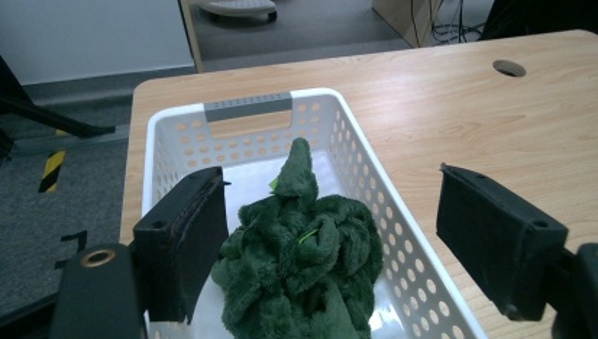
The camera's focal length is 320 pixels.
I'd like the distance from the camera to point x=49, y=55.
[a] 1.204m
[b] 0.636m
[a]
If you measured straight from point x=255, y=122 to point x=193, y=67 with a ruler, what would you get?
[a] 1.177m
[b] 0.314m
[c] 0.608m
[a]
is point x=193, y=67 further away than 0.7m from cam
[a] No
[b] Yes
[b]
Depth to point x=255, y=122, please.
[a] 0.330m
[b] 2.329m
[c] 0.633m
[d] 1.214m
[a]
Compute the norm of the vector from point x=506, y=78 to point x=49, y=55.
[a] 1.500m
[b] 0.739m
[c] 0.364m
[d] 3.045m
[a]
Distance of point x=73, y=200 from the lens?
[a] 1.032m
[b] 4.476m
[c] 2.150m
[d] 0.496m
[a]
